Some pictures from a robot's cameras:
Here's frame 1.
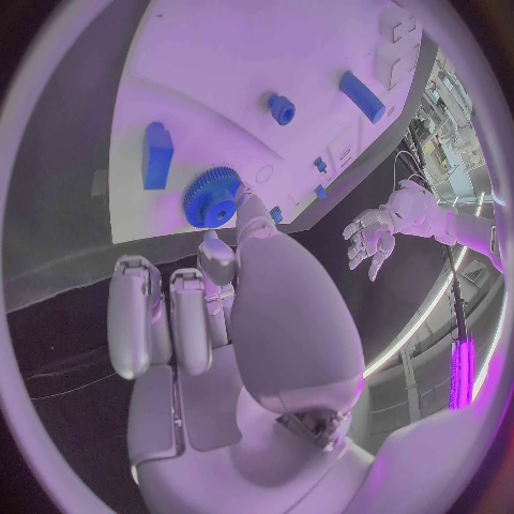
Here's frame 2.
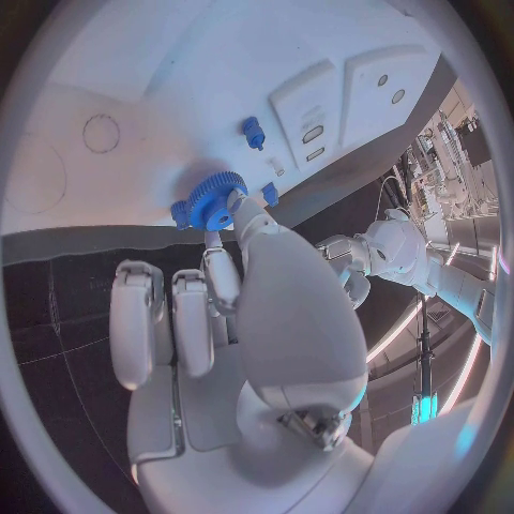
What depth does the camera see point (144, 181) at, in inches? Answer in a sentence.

Along the camera's viewing axis, point (144, 181) is 4 inches out.

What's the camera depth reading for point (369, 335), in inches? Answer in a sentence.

Looking through the camera, point (369, 335) is about 37 inches away.

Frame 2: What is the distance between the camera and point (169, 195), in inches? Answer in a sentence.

The photo places point (169, 195) at a depth of 5 inches.

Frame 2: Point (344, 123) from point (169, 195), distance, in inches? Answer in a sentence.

Measured in 3D, the distance from point (344, 123) to point (169, 195) is 8 inches.

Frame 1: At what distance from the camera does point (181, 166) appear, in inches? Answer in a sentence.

Point (181, 166) appears at a camera distance of 4 inches.

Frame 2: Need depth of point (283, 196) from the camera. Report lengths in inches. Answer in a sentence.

The estimated depth of point (283, 196) from the camera is 10 inches.

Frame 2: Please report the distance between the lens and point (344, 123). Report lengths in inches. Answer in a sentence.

The distance from the camera to point (344, 123) is 4 inches.

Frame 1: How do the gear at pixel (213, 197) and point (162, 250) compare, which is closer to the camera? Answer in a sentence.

Of the gear at pixel (213, 197) and point (162, 250), the shallower in depth is the gear at pixel (213, 197).

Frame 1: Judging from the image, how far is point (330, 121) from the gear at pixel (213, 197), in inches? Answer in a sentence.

From point (330, 121) to the gear at pixel (213, 197) it is 6 inches.

